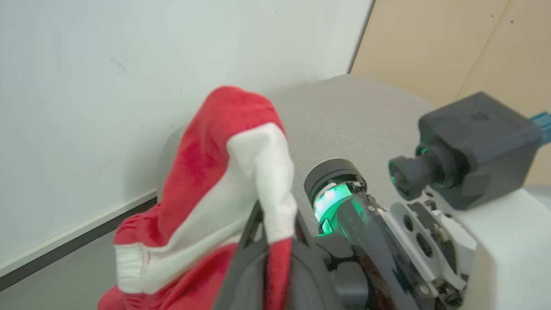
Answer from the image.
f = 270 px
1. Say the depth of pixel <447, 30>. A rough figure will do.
~44 inches
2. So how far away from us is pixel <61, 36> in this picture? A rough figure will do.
~18 inches
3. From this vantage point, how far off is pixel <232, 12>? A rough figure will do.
~30 inches
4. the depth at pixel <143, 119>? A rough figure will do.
~26 inches
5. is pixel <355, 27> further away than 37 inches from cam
yep
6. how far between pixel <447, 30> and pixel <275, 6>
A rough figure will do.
~28 inches
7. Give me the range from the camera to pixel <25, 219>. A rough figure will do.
~20 inches
